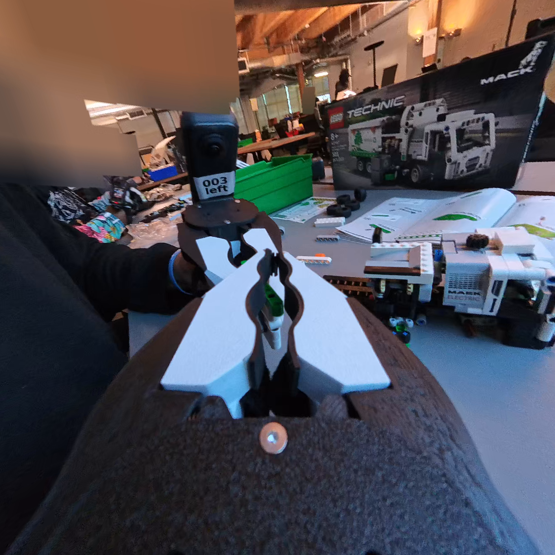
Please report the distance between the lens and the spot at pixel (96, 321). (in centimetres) 24.4 centimetres
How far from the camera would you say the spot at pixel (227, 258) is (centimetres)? 18.6 centimetres
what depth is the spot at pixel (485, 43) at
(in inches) 180.8 inches
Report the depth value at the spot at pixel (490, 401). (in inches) 5.8 inches
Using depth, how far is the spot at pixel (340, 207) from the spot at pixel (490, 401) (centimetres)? 39.3 centimetres
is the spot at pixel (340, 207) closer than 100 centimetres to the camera yes
